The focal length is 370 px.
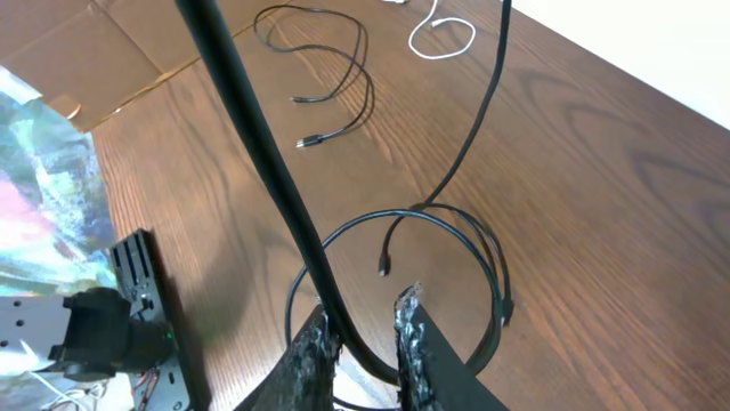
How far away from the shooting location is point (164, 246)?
59.6 cm

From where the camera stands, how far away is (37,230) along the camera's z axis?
0.910 meters

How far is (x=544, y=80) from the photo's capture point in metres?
0.559

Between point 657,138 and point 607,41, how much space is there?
16.2 centimetres

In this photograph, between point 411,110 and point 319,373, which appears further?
point 411,110

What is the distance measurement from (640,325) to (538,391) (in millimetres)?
128

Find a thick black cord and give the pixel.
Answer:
[265, 171]

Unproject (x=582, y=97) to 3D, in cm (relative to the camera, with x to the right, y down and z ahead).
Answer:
(31.8, -15.3, 53.0)

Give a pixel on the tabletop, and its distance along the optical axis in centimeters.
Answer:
(593, 171), 47.6 centimeters

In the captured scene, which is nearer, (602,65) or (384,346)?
(384,346)

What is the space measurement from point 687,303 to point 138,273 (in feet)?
2.302

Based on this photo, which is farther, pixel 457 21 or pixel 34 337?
pixel 457 21

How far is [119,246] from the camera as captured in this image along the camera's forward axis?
23.38 inches

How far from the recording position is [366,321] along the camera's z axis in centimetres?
46.2

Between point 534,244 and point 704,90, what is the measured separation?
0.941 ft

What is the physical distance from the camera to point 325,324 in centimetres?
8.0

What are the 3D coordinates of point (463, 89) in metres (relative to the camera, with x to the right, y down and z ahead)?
(0.163, -0.182, 0.590)

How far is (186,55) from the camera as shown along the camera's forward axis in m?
0.795

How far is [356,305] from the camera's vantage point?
18.67 inches
